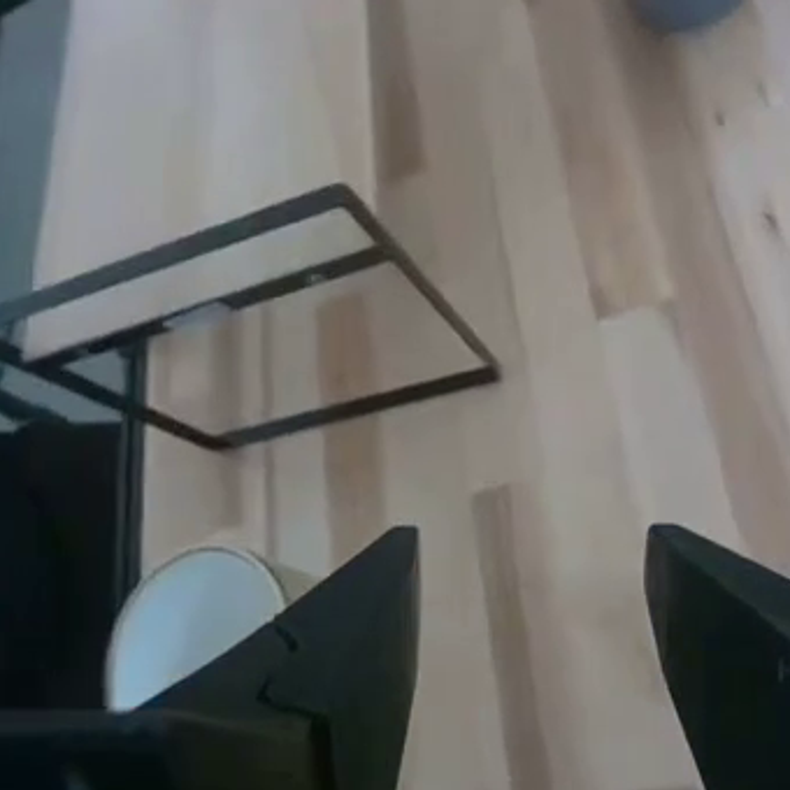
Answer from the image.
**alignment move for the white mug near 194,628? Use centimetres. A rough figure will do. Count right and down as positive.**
[-14, 16]

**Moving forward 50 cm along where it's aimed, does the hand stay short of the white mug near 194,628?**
no

